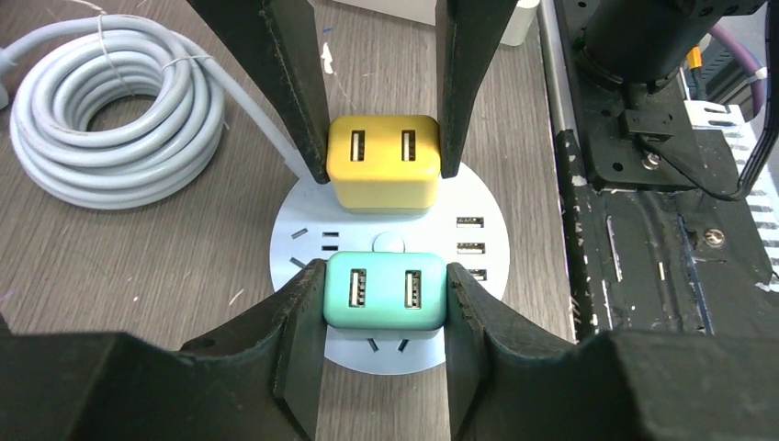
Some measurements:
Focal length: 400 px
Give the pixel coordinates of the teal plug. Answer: (386, 290)
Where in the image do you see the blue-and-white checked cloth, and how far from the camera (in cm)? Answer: Not in frame
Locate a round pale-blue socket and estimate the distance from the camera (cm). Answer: (298, 234), 18.2 centimeters
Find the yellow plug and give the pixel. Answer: (383, 164)
